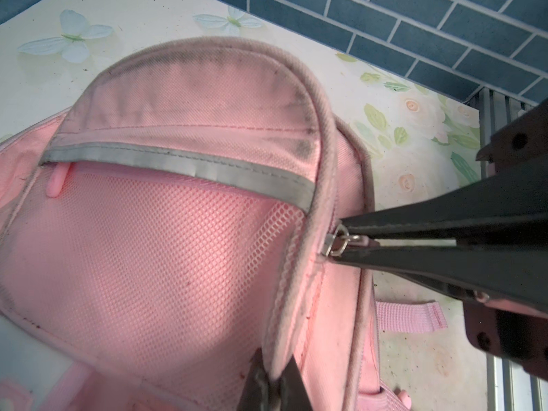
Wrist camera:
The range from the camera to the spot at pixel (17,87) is 28.8cm.
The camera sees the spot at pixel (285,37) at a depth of 42.4cm.
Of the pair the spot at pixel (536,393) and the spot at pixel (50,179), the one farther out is the spot at pixel (536,393).
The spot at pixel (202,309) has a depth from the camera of 9.2cm.
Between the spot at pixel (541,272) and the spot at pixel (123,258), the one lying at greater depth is the spot at pixel (123,258).
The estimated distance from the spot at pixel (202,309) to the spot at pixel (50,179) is 14.3cm.
